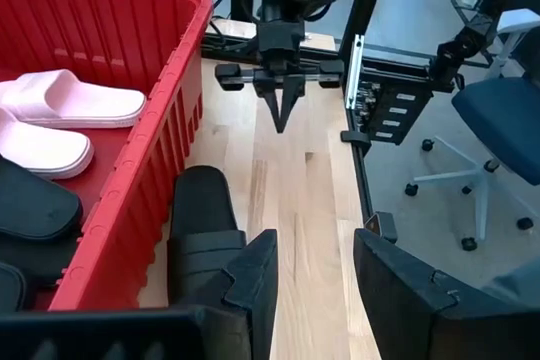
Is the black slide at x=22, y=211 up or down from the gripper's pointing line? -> down
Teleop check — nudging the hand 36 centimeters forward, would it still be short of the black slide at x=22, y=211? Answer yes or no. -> no
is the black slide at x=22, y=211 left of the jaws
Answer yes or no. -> yes
